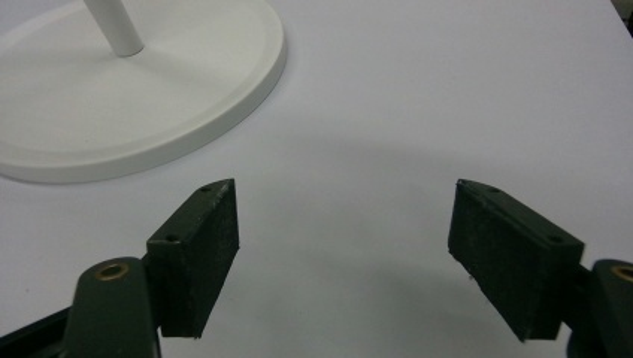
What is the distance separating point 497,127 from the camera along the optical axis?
0.168 m

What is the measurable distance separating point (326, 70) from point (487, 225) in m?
0.152

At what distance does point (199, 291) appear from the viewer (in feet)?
0.227

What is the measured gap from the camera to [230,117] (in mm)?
172

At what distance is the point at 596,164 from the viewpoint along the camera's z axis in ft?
0.496

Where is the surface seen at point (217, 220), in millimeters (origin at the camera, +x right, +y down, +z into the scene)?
(-25, 10, 81)

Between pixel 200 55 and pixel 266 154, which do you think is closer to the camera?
pixel 266 154

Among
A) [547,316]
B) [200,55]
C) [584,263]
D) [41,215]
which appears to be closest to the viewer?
[547,316]

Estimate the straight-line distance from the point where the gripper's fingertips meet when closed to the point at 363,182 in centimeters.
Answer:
3.9

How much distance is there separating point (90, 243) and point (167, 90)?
3.64 inches

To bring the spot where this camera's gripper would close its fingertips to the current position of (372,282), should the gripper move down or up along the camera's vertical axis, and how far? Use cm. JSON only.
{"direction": "down", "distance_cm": 3.2}

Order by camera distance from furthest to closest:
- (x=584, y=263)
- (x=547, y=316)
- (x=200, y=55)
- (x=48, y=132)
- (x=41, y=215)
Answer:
(x=200, y=55) → (x=48, y=132) → (x=41, y=215) → (x=584, y=263) → (x=547, y=316)

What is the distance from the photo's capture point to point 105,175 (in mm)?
154

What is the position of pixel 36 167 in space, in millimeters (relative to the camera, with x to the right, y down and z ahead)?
(-131, -5, 151)

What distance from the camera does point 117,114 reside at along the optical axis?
6.83 inches

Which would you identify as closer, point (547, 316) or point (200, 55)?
point (547, 316)

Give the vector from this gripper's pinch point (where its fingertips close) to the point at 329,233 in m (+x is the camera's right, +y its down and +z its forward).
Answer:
(-0.003, 0.016, 0.022)

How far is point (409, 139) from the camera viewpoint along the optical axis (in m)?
0.165

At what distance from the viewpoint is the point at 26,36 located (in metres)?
0.229

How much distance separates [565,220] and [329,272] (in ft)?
0.331

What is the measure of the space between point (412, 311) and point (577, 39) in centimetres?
22.4

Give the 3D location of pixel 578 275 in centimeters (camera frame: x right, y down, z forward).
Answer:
(5.2, 1.9, 6.4)

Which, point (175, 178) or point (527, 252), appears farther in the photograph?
point (175, 178)

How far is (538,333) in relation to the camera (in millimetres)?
68

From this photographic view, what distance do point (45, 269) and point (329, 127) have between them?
13.8cm

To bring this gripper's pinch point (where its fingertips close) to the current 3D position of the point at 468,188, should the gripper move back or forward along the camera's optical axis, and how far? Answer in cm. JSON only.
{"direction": "back", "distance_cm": 2.5}

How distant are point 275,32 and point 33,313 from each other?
19.4 cm
